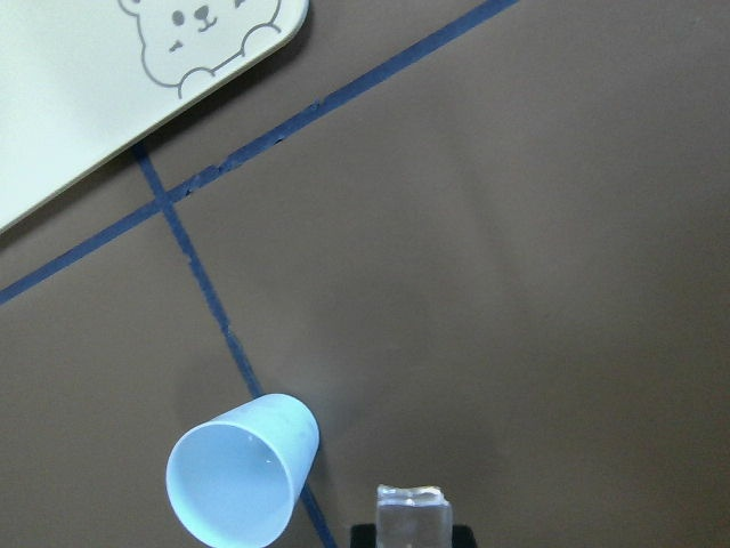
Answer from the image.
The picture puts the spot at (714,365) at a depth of 31 centimetres.
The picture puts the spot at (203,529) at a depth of 30 centimetres.
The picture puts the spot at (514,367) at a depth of 33 centimetres.
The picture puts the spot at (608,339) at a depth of 32 centimetres.
